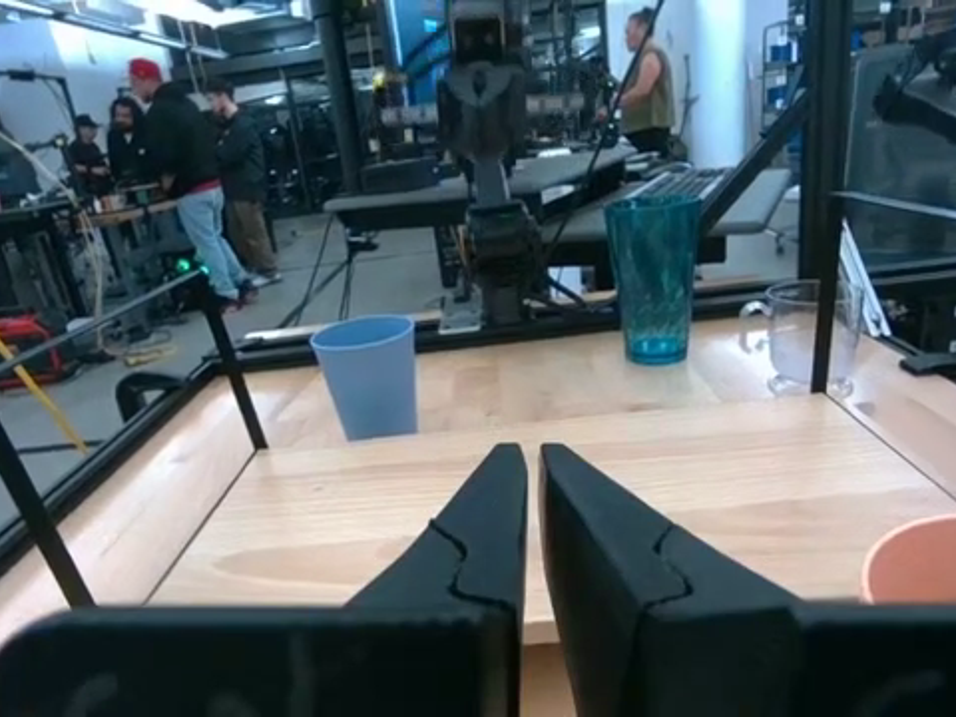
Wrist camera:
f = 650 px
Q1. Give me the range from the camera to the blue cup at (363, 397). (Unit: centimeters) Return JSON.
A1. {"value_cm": 49.2}

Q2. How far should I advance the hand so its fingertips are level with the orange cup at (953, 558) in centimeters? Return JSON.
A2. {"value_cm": 5.3}

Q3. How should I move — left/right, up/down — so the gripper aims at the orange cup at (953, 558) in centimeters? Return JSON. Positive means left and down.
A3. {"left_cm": -12.4, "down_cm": 5.6}

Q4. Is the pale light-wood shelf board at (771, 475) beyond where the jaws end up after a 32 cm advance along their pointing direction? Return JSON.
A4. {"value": false}

